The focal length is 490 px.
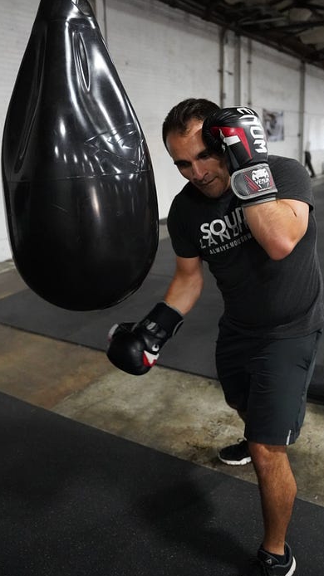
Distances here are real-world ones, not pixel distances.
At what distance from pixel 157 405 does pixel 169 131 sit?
1506 mm

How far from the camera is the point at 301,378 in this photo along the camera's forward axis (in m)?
1.41

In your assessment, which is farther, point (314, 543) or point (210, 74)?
point (210, 74)

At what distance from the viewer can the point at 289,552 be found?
57.8 inches

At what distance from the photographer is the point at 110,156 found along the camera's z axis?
41.0 inches

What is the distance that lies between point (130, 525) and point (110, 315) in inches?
80.8

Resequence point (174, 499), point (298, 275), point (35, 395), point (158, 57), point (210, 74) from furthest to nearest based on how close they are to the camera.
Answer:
point (210, 74) → point (158, 57) → point (35, 395) → point (174, 499) → point (298, 275)

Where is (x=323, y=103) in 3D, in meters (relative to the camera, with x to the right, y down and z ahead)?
(4.75, -5.44, 14.26)

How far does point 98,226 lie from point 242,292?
0.58 meters

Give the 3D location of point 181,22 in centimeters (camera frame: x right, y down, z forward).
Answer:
(30, -410, 738)

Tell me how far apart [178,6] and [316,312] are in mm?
6797

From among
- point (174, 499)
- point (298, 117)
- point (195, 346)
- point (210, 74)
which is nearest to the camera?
point (174, 499)

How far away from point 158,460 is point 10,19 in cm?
456

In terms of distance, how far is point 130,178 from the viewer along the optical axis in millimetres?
1085

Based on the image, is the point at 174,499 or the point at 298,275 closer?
the point at 298,275

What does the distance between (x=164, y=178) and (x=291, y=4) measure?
11.9ft

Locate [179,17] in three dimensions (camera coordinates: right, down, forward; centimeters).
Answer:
(28, -416, 733)

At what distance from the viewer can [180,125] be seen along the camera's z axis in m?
1.29

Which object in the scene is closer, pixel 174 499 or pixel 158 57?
pixel 174 499

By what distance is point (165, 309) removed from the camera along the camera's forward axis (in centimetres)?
162

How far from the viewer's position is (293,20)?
27.1ft

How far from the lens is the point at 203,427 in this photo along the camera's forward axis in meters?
2.25

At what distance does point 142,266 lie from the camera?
1.18m
